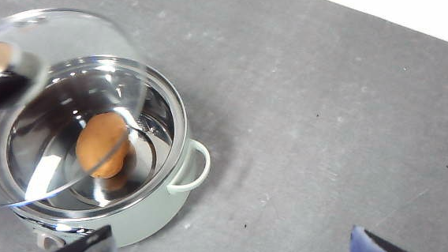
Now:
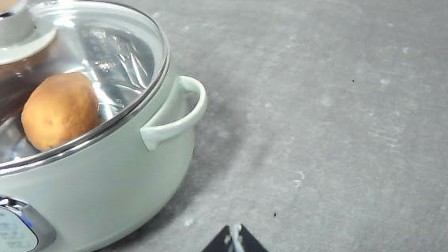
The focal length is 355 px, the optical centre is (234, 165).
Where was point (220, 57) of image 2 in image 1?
[216, 75]
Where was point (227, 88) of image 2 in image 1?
[220, 110]
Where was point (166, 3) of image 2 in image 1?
[171, 0]
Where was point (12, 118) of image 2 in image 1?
[59, 139]
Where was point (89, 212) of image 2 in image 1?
[128, 231]
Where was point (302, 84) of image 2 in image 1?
[279, 113]
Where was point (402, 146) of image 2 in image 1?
[339, 180]
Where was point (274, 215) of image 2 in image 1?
[245, 226]
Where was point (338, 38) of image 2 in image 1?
[314, 68]
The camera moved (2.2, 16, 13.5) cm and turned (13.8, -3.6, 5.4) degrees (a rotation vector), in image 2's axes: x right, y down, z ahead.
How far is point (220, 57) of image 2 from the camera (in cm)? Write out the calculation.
In image 1: (216, 75)
Lens distortion: small
With the camera's turn undone = (216, 75) rotated by (-13.8, 3.6, -5.4) degrees = (234, 163)
Shift in y = 163 - 57 = 106 px
Pixels from centre = 163 - 165 = -2 px
Depth = (focal length * move down - pixels from centre * move ahead) / shift = (355 * 16 - (-2) * 13.5) / 106 = (5680 - (-27)) / 106 = 5707 / 106 = 53.8 cm
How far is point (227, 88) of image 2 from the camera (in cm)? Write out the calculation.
In image 1: (220, 110)
Lens distortion: small
With the camera's turn undone = (220, 110) rotated by (-13.8, 3.6, -5.4) degrees = (241, 196)
Shift in y = 196 - 88 = 108 px
Pixels from centre = 196 - 165 = 31 px
Depth = (focal length * move down - pixels from centre * move ahead) / shift = (355 * 16 - 31 * 13.5) / 108 = (5680 - 418.5) / 108 = 5261.5 / 108 = 48.7 cm
